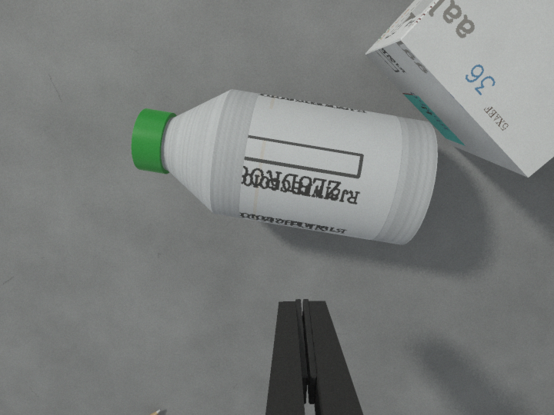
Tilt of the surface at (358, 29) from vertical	90 deg
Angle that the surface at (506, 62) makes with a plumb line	90 deg
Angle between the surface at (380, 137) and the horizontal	45 deg
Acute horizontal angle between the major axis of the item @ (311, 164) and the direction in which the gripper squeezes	10 deg
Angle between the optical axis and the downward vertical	19 deg
